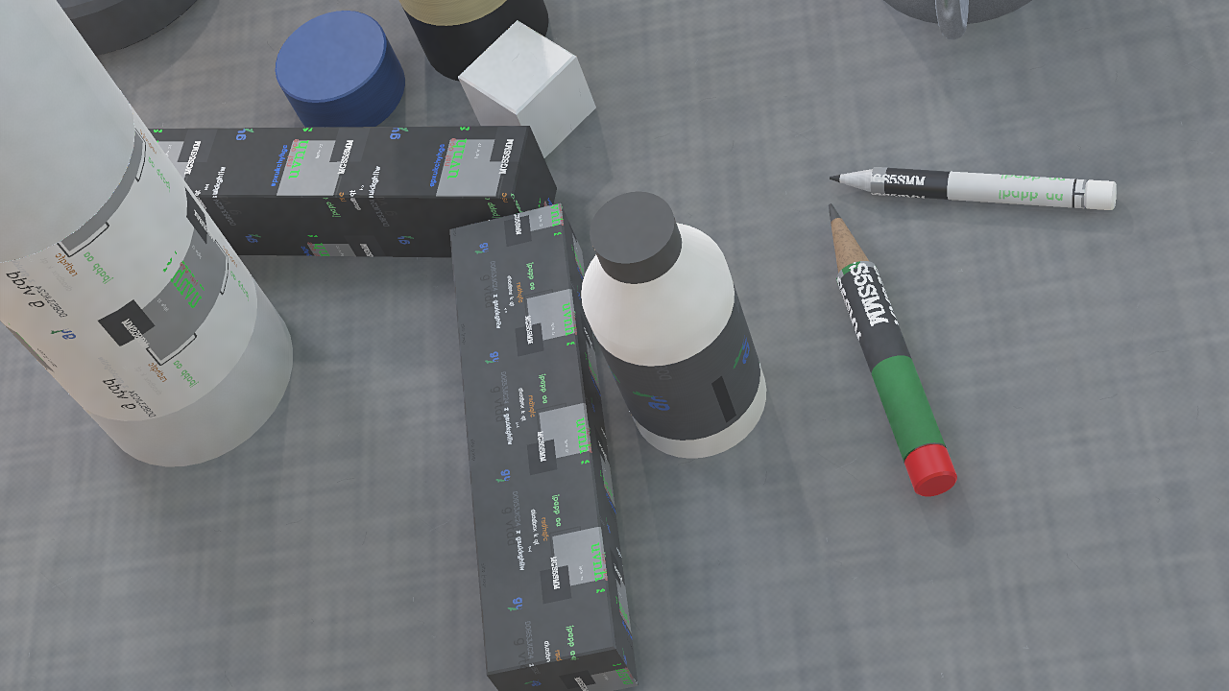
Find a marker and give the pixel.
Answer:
[984,187]

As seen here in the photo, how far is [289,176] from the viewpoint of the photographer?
0.809 m

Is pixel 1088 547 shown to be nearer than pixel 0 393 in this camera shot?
Yes

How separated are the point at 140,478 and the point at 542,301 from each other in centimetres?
19.1

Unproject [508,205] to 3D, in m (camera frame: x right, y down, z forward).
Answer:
(-0.043, -0.057, 0.782)

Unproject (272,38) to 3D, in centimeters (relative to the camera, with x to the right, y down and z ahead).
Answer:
(-16.4, -14.7, 91.9)

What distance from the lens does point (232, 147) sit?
0.825m

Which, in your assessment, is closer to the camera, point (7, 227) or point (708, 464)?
point (7, 227)

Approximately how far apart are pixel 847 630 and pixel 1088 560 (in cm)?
9.0

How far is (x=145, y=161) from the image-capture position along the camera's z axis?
0.695 m

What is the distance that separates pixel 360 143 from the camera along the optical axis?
2.655 feet

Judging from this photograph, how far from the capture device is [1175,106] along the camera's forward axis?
780 millimetres

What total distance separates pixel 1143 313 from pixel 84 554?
1.427 ft

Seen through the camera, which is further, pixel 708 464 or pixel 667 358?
pixel 708 464

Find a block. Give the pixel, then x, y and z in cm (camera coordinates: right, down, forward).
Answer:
(528,86), at (-3.7, -11.0, 81.6)

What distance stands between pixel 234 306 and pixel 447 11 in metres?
0.167

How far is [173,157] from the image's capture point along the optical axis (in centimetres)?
83.0

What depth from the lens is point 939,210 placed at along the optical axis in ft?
2.560

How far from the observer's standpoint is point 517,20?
838 millimetres
